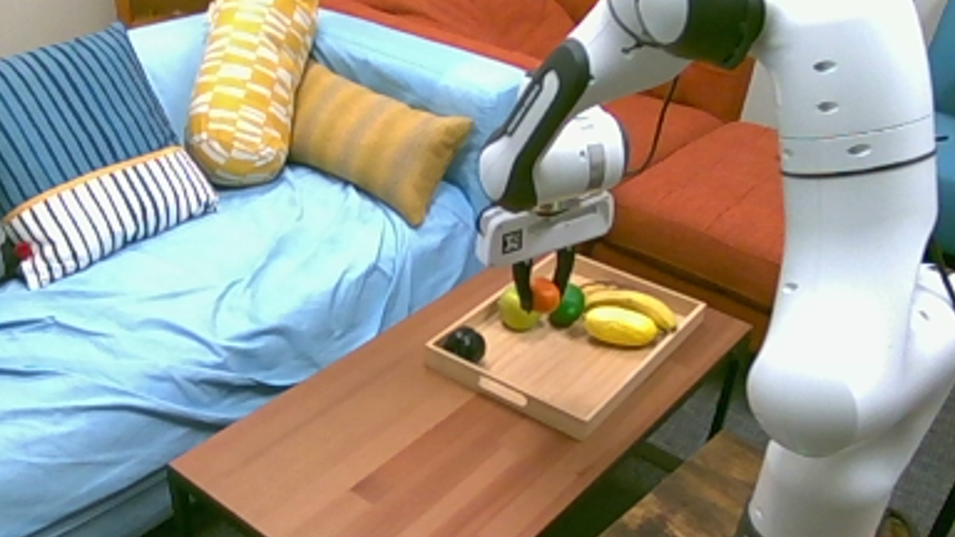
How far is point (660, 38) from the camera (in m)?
0.93
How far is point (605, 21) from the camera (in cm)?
95.9
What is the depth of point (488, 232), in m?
1.28
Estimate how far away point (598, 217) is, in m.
1.34
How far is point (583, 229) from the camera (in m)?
1.34
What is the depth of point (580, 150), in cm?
112.9
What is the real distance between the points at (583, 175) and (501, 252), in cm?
19.3
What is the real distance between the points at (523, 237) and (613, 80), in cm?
35.1
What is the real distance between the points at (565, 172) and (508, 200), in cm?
7.1
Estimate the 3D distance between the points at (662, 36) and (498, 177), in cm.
26.1
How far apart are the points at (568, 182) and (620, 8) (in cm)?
23.8
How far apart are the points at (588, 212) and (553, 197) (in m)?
0.21
